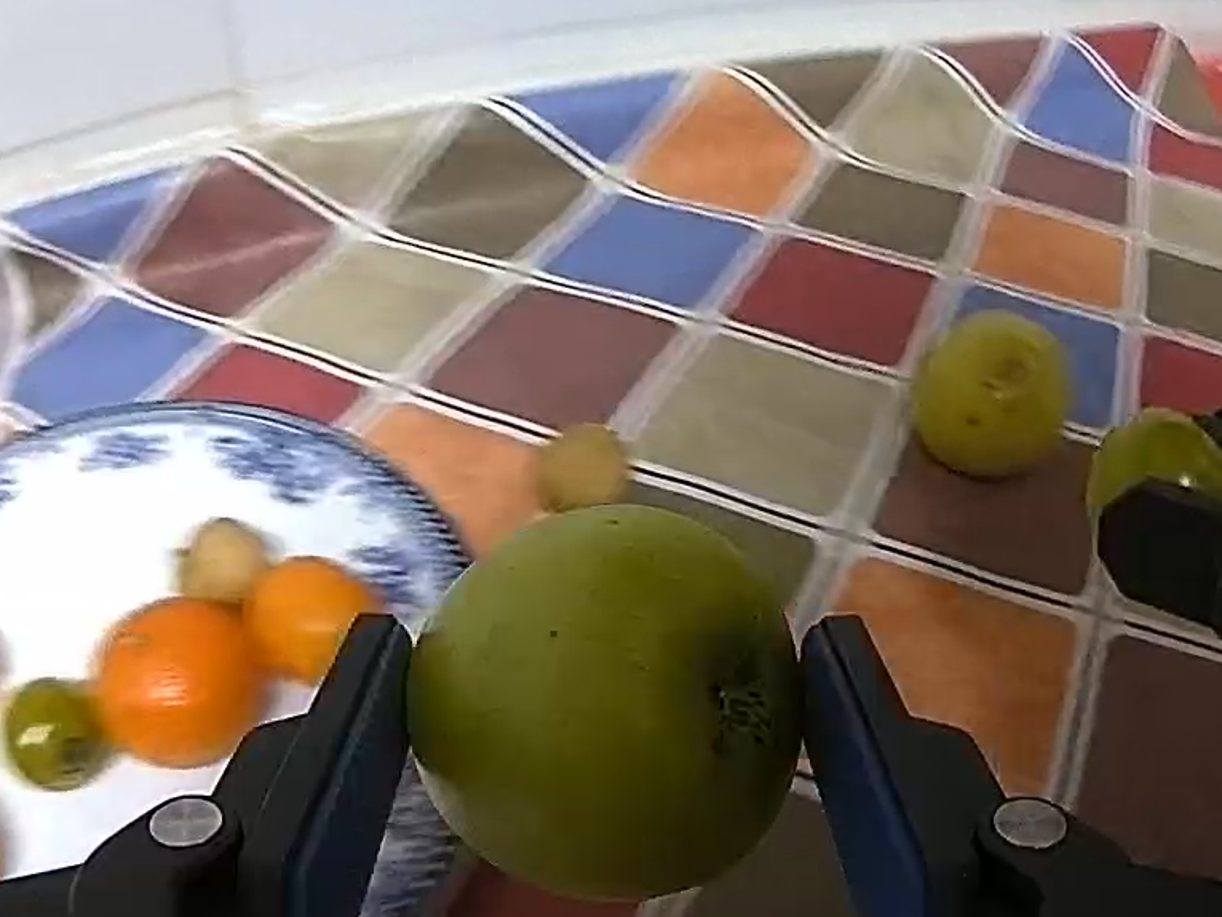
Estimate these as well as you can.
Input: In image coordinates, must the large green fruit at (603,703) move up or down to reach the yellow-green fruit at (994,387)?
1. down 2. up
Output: 2. up
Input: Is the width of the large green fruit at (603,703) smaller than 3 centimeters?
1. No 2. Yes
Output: 1. No
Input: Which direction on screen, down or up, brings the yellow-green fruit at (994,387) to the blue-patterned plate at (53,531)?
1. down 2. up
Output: 1. down
